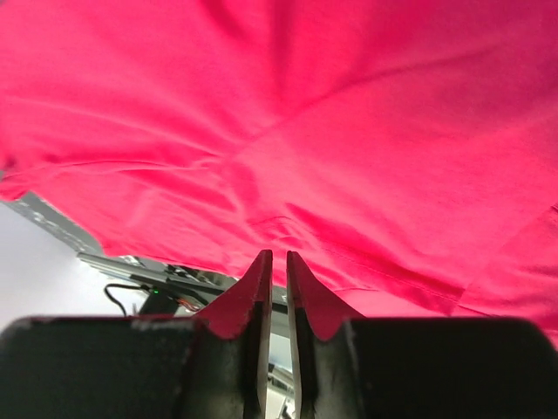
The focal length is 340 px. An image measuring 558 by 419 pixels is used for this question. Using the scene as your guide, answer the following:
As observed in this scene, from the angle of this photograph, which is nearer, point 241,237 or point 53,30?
point 53,30

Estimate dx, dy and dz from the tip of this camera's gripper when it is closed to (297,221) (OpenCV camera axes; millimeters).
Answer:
(12, -14, 84)

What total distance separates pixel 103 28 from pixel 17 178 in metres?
0.34

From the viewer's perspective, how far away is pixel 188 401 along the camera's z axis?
0.133ft

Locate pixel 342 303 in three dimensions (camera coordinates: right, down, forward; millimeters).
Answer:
(16, 24, 90)

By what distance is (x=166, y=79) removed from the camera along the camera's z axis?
0.17m

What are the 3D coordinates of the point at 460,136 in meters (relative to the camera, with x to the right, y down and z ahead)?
(0.064, -0.027, 0.121)

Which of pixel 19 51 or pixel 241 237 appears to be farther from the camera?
pixel 241 237

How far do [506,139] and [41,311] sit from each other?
93.2cm

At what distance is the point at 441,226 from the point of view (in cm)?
17.3

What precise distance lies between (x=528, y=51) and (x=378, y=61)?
4.1 centimetres

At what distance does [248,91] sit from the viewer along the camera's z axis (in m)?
0.15

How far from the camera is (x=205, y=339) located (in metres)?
0.04

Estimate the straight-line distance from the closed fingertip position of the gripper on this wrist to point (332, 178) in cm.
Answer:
5.5

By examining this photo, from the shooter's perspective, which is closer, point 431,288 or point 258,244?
point 431,288

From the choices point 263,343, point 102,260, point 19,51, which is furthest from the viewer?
point 102,260

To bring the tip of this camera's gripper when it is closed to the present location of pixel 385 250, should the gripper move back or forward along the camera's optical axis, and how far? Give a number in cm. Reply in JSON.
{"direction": "forward", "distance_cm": 6.4}

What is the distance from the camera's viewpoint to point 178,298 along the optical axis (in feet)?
2.09

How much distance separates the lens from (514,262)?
182 millimetres

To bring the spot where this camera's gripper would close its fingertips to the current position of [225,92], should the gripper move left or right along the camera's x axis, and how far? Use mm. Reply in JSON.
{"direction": "left", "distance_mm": 24}

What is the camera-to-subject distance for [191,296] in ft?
1.96

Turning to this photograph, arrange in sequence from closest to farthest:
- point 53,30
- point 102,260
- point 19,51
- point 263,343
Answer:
point 263,343 < point 53,30 < point 19,51 < point 102,260

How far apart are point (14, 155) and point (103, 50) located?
25.6 cm

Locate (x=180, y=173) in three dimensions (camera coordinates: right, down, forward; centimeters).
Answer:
(-7.6, -3.0, 25.4)

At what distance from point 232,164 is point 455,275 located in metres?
0.15

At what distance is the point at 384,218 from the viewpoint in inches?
7.42
